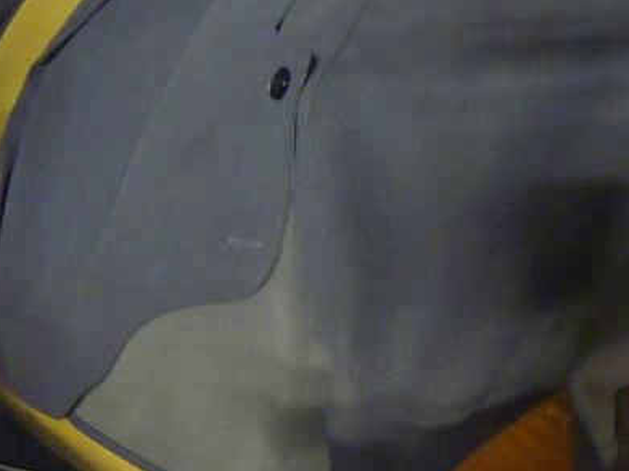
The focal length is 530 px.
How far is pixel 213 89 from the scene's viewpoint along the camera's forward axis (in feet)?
0.814

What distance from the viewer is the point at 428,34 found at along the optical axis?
0.194 metres

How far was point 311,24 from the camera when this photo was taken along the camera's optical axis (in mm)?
232

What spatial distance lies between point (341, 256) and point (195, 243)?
71 millimetres

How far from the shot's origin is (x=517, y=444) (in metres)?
0.108

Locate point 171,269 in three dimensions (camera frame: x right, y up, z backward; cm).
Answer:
(-6.5, -1.7, -21.9)

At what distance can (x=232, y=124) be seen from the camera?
0.759 feet

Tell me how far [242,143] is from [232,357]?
98mm

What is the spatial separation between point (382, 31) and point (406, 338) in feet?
0.468

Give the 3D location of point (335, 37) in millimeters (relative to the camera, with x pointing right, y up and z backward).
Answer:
(3, 98, -220)

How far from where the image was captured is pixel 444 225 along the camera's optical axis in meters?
0.163

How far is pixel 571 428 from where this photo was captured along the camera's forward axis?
0.357 ft

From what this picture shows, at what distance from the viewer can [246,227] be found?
0.205m

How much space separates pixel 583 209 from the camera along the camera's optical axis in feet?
0.458

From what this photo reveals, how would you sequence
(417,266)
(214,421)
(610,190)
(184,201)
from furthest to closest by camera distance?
1. (184,201)
2. (214,421)
3. (417,266)
4. (610,190)

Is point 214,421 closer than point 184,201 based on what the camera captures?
Yes

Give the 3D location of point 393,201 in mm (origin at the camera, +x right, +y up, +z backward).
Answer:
(27, 13, -175)

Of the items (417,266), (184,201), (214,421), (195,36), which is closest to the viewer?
(417,266)

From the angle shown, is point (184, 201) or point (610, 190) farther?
point (184, 201)

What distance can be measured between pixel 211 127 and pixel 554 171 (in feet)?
0.518

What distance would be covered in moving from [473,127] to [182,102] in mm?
158

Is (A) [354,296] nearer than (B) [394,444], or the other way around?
(B) [394,444]
